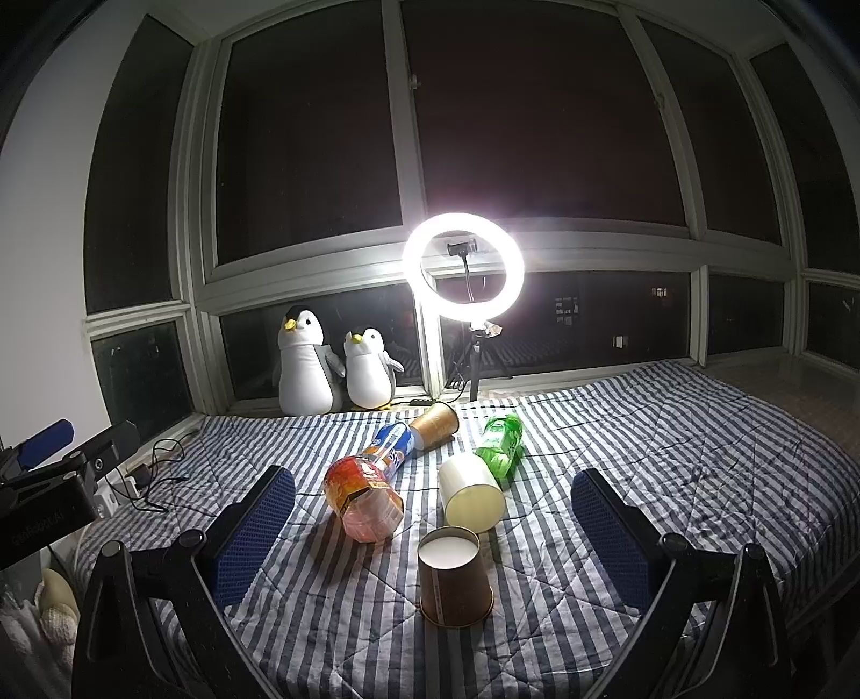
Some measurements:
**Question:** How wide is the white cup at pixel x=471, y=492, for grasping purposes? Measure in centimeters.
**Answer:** The width of the white cup at pixel x=471, y=492 is 7.0 cm.

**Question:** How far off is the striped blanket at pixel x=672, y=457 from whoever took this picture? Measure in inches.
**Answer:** The range from the camera to the striped blanket at pixel x=672, y=457 is 16.8 in.

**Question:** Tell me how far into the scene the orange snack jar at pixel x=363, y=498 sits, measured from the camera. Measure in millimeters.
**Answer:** In this image, the depth of the orange snack jar at pixel x=363, y=498 is roughly 349 mm.

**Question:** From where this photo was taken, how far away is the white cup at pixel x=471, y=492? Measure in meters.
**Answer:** In camera coordinates, the white cup at pixel x=471, y=492 has a depth of 0.356 m.

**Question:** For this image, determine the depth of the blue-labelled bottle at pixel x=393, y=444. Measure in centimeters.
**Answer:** The blue-labelled bottle at pixel x=393, y=444 sits 51.3 cm from the camera.

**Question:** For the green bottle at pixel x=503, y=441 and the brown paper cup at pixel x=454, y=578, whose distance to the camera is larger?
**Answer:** Of the green bottle at pixel x=503, y=441 and the brown paper cup at pixel x=454, y=578, the camera is farther from the green bottle.

